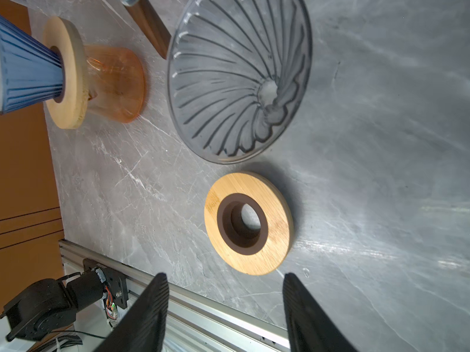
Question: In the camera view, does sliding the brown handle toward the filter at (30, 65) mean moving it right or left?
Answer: left

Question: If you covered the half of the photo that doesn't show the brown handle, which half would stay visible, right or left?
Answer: left

